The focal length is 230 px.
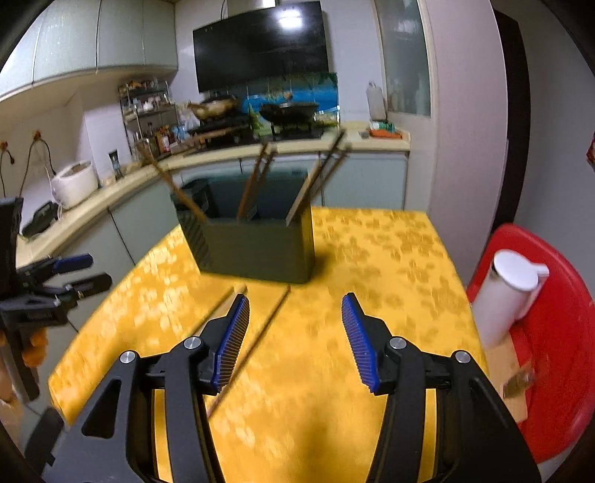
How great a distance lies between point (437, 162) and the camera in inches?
23.53

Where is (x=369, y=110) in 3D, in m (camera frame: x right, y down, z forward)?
(0.451, -0.812, 1.168)

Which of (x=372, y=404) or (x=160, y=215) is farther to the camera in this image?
(x=160, y=215)

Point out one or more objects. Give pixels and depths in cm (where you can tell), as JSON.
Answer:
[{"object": "white jug", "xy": [510, 297]}, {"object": "holder", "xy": [257, 249], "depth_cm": 33.0}, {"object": "red stool", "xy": [558, 353]}, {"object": "rice cooker", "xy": [74, 184]}]

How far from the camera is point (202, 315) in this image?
1.048 feet

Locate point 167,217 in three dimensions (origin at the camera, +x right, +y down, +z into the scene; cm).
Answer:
(-69.6, -14.6, 110.8)

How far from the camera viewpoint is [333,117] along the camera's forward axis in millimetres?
1295

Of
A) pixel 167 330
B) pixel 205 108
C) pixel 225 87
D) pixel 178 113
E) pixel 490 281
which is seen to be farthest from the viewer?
pixel 178 113

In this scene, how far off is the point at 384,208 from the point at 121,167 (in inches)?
58.23

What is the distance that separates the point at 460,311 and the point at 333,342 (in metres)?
0.195

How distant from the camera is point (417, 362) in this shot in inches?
2.50

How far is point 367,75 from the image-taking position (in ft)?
3.579

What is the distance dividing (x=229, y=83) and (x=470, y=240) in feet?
5.062

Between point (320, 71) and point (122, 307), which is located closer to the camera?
point (122, 307)

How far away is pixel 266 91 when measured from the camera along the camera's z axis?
1255 millimetres

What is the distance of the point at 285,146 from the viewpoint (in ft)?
3.055

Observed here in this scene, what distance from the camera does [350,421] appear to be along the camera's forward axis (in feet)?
0.576

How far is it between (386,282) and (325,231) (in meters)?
0.187
